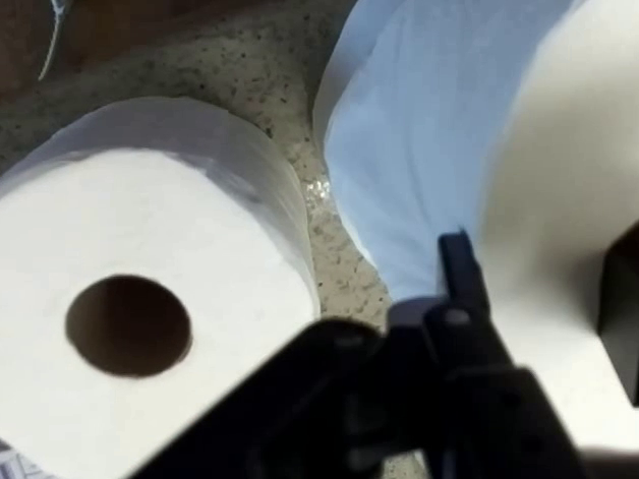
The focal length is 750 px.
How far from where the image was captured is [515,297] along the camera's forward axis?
0.157 m

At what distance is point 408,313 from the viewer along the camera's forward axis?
136 millimetres

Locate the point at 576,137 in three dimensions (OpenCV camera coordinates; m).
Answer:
(0.052, -0.020, 0.145)

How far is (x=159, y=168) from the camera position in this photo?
256 millimetres

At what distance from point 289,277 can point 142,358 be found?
2.52 inches

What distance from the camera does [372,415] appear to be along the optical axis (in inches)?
4.71

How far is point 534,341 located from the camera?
0.529 feet

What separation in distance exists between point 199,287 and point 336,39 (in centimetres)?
15.0

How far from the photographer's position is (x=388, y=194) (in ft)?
0.730

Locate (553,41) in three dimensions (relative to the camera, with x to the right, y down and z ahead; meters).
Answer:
(0.045, -0.038, 0.138)

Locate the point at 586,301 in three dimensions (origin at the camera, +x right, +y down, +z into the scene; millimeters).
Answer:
(58, 14, 159)

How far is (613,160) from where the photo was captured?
14.7 centimetres

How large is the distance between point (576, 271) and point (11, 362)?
0.679 ft

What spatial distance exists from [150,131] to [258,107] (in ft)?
0.303

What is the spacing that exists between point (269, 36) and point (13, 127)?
12.6 centimetres

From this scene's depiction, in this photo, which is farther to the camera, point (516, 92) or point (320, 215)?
point (320, 215)

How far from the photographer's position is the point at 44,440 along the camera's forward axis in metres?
0.292

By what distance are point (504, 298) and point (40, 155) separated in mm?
204

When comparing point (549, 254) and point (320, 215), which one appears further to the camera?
point (320, 215)

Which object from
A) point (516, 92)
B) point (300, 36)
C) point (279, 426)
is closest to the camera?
point (279, 426)

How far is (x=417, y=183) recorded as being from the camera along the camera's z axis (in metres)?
0.192

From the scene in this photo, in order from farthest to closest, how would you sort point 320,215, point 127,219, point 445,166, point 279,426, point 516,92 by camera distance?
point 320,215
point 127,219
point 445,166
point 516,92
point 279,426

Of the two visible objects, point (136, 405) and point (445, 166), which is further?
point (136, 405)
